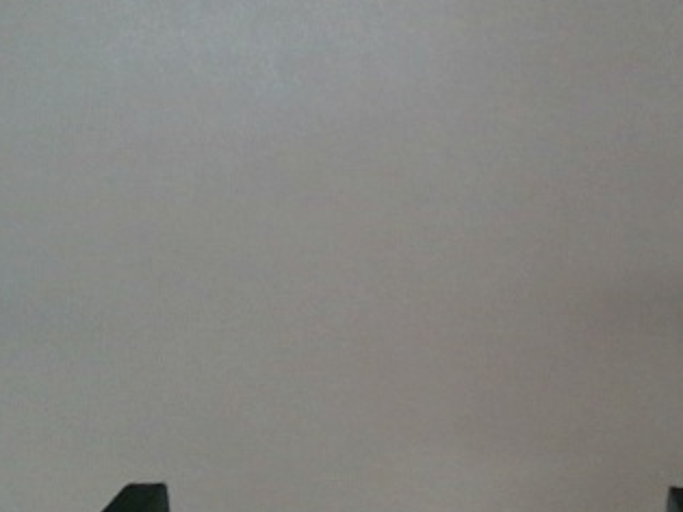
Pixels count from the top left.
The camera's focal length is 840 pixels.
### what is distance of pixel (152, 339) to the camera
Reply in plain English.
Close to 710 millimetres.

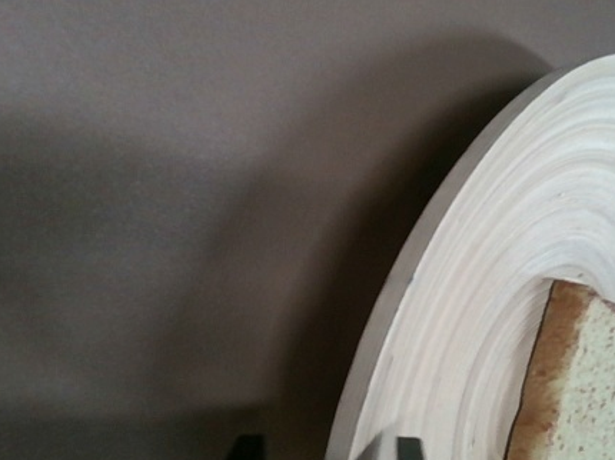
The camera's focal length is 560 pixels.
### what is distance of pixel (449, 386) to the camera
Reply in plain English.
Close to 196 millimetres.

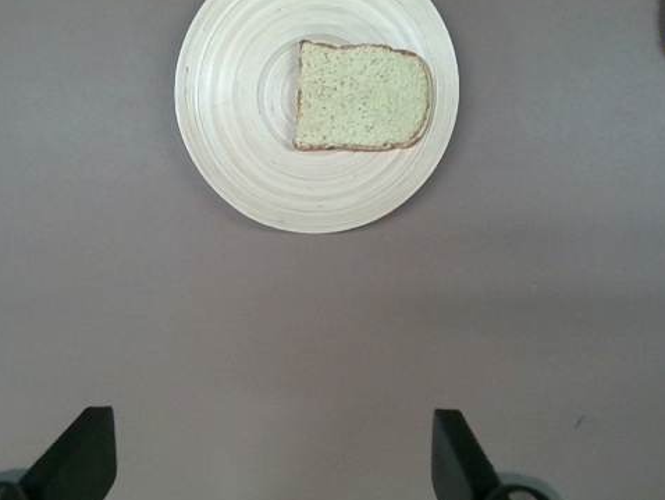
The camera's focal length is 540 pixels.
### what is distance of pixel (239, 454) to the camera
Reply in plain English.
Close to 670 millimetres.

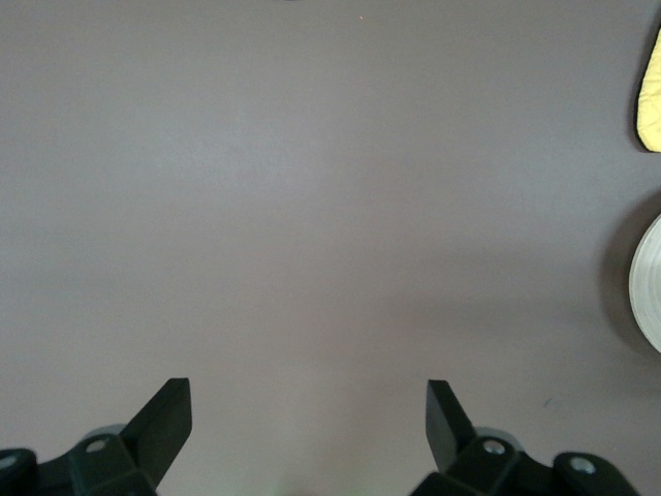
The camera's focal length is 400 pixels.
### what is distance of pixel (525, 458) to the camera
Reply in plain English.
Close to 107 millimetres.

